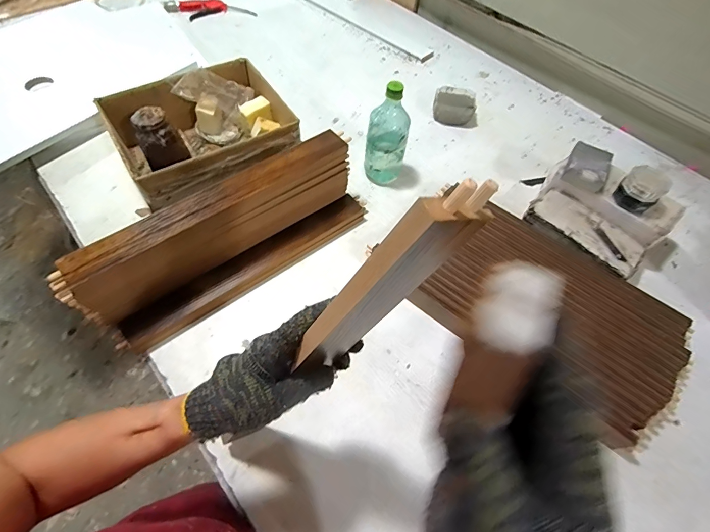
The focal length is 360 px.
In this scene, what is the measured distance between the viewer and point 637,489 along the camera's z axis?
0.51 metres

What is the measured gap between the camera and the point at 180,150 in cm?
66.4

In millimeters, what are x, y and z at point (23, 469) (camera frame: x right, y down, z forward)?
(-272, 167, 299)

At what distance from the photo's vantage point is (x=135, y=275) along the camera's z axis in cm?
52.3

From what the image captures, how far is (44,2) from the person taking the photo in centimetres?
111.3

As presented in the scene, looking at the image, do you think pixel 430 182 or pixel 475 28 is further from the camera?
pixel 475 28

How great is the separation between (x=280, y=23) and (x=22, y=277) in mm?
1508

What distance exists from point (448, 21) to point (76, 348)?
183.5 cm

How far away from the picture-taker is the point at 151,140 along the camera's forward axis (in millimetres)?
633

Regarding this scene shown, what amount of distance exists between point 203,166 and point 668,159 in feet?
3.62

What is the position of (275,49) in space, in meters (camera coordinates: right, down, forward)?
(-0.231, -0.627, 1.056)

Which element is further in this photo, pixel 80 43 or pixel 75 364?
pixel 75 364

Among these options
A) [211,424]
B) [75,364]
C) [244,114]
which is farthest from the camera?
[75,364]

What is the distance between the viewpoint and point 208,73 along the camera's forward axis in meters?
0.76

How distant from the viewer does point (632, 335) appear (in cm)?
58.2

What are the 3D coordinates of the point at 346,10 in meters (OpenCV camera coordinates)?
(-0.028, -0.865, 1.232)

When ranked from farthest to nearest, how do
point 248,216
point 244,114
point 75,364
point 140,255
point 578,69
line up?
point 75,364
point 578,69
point 244,114
point 248,216
point 140,255

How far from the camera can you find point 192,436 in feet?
1.00

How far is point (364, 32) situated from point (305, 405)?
1.11 meters

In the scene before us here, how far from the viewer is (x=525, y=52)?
105.9cm

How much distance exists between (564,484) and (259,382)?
0.723 feet

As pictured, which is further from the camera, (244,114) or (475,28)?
(475,28)

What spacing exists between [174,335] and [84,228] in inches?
12.51
